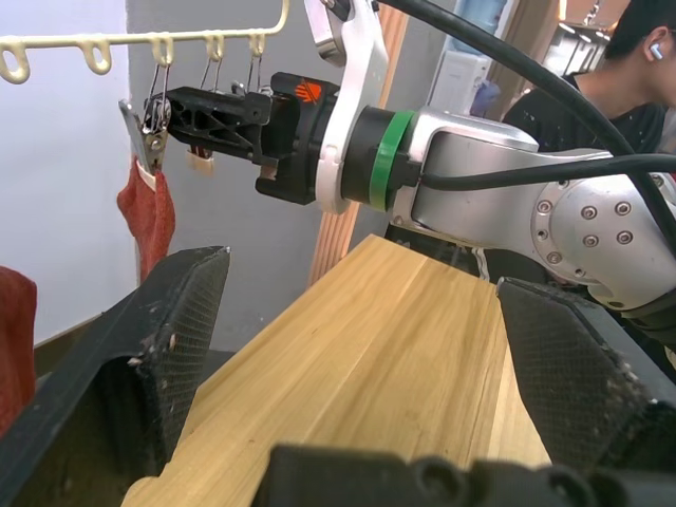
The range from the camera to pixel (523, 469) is 0.050 meters.
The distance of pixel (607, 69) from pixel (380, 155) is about 0.958 meters.
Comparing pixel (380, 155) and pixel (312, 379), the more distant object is pixel (312, 379).
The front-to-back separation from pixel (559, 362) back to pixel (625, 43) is 0.758 meters.
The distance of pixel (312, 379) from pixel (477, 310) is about 0.273 meters.
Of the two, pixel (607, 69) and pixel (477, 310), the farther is pixel (607, 69).
